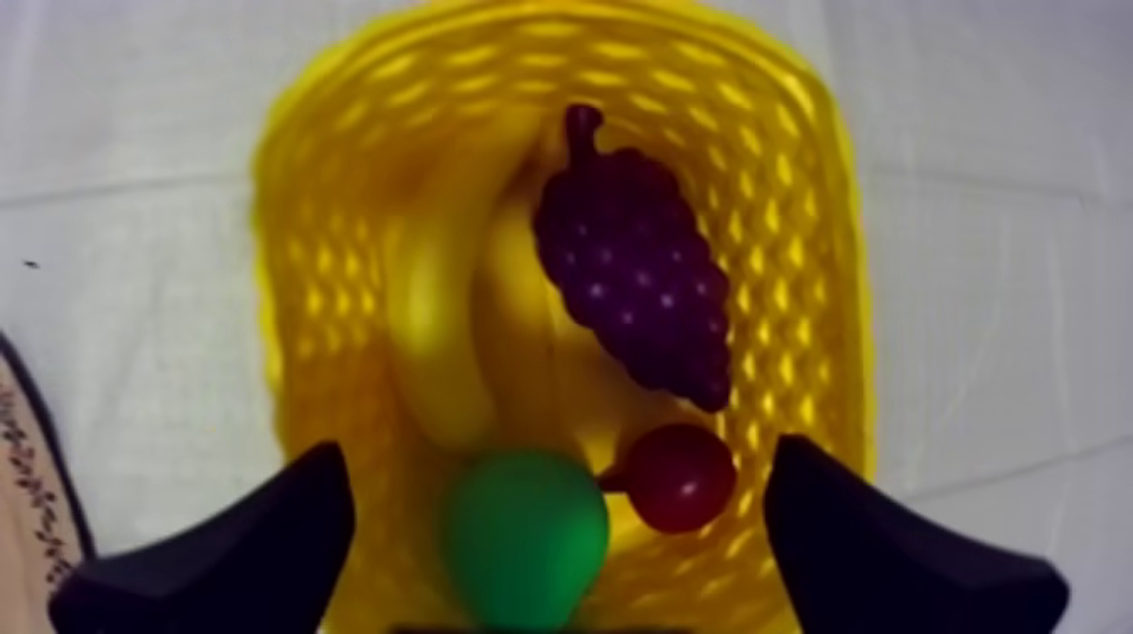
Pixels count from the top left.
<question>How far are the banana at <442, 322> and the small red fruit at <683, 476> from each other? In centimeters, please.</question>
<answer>10.7</answer>
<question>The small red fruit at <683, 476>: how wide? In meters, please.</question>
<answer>0.045</answer>
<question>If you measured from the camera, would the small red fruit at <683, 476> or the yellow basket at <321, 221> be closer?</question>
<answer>yellow basket</answer>
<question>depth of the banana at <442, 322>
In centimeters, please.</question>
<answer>23.1</answer>
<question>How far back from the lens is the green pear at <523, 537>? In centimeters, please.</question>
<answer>21.3</answer>
